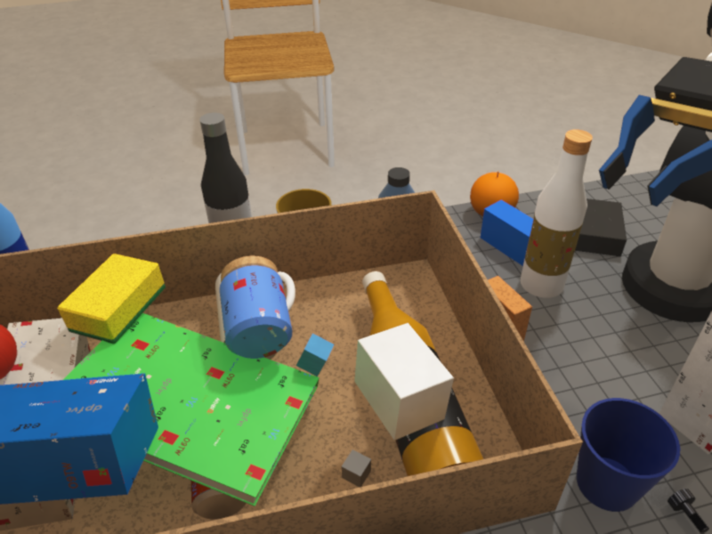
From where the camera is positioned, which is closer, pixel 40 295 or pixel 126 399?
pixel 126 399

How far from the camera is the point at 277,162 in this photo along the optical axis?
2.827m

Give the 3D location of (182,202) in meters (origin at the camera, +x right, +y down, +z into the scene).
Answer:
(-0.722, -0.269, 2.601)

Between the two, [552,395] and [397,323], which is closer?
[552,395]

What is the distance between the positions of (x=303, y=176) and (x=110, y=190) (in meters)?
0.824

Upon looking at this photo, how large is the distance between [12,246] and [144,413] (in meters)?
0.345

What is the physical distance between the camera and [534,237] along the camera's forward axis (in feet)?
2.647

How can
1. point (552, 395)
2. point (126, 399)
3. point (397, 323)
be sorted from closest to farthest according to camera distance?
point (126, 399) → point (552, 395) → point (397, 323)

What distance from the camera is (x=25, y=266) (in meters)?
0.760

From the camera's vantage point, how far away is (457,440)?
1.953ft

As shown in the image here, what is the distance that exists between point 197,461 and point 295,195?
43.5 centimetres

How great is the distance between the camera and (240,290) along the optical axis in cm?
66.5

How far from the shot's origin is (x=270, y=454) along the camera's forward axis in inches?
23.66

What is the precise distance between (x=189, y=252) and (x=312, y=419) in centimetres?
27.2

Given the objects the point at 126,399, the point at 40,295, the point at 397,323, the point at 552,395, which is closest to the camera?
the point at 126,399

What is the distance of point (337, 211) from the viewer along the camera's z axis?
32.14 inches

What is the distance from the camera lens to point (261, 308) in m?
0.648

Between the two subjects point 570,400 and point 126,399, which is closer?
point 126,399

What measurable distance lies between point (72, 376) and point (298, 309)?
0.296m

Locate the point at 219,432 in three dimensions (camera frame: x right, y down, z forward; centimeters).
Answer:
(-13.4, 16.2, 61.2)

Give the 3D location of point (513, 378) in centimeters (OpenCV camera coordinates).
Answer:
(16.7, 11.8, 66.0)

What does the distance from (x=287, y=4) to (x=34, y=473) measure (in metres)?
2.535

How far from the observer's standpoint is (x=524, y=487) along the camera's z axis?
0.574m
